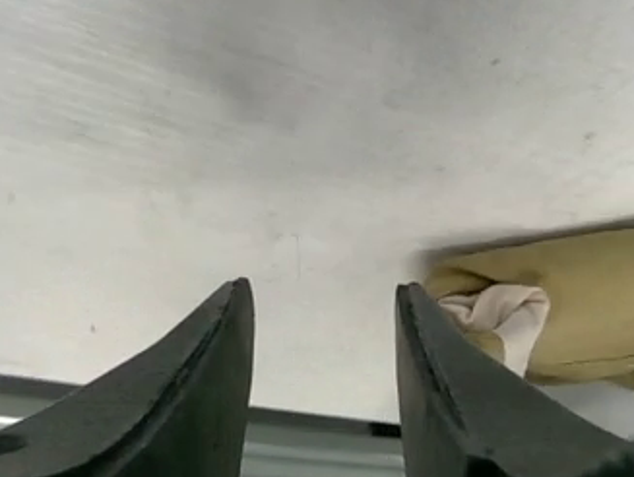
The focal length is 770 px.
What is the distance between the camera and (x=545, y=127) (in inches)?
7.04

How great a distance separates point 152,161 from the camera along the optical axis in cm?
18.2

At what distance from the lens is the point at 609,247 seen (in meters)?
0.216

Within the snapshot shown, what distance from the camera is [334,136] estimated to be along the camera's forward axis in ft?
0.584

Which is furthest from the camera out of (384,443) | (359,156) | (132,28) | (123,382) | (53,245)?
(384,443)

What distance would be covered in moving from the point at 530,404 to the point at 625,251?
14.6cm

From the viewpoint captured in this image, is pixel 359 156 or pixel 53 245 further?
pixel 53 245

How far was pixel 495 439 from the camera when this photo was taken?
7.4 centimetres

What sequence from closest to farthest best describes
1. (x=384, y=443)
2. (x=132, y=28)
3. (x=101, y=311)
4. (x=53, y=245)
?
(x=132, y=28) → (x=53, y=245) → (x=101, y=311) → (x=384, y=443)

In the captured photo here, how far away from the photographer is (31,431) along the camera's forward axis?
3.16 inches

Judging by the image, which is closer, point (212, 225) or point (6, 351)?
point (212, 225)

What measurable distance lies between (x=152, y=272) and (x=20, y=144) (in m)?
0.059

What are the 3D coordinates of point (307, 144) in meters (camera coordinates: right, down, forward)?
(-0.002, -0.022, 0.179)

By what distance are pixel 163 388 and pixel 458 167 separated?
0.380ft

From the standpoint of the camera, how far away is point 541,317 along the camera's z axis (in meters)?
0.216

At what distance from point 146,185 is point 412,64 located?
72 mm

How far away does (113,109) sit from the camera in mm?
167

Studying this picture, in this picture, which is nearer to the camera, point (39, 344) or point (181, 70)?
point (181, 70)

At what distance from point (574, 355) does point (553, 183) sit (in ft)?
0.263

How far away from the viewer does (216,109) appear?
169 millimetres

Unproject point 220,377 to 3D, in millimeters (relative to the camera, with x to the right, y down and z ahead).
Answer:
(-14, 20, 114)

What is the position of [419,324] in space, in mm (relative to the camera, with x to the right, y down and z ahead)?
(16, 13, 116)

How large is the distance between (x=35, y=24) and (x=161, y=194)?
0.184 ft
